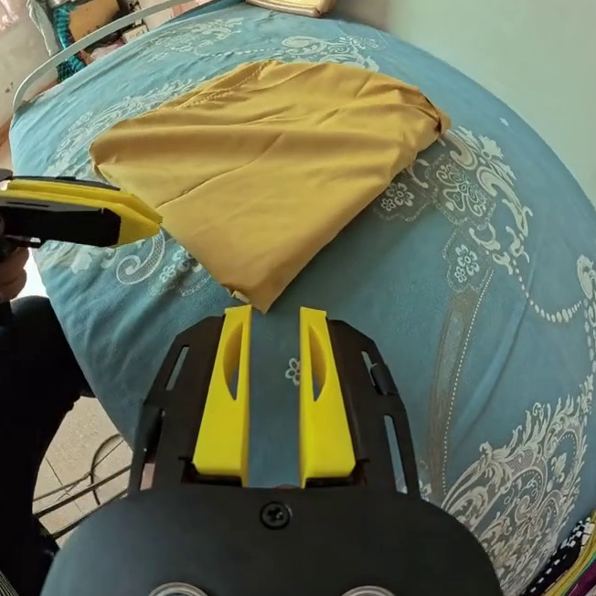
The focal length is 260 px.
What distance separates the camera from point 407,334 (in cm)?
23.9

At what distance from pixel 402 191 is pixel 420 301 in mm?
141

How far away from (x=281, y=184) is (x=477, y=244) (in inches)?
10.02

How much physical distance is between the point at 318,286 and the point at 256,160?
169mm

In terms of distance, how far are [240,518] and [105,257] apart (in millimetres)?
299

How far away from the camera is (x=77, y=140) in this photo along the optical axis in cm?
30.2

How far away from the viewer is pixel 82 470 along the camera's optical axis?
0.713 meters

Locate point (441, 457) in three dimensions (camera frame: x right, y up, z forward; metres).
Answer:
(0.146, -0.153, 0.202)

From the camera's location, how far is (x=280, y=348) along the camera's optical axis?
0.738ft

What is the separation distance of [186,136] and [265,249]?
0.198 metres

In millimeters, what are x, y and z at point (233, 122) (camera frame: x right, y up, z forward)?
(-82, 239, 299)

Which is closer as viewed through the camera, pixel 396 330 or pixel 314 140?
pixel 396 330

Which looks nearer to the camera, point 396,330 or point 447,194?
point 396,330

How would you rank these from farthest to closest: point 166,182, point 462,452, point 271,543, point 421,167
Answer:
point 421,167 → point 166,182 → point 462,452 → point 271,543

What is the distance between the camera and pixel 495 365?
236mm

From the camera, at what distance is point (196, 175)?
0.876ft

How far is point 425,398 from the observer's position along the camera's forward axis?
220mm

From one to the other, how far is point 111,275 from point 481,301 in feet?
1.363

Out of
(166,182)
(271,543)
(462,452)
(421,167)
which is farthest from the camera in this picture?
(421,167)

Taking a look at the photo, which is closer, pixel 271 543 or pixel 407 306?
pixel 271 543

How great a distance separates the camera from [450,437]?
209 millimetres

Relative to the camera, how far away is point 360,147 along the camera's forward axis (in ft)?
0.937

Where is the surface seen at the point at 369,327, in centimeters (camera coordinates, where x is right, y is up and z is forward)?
(6.8, -2.7, 23.8)
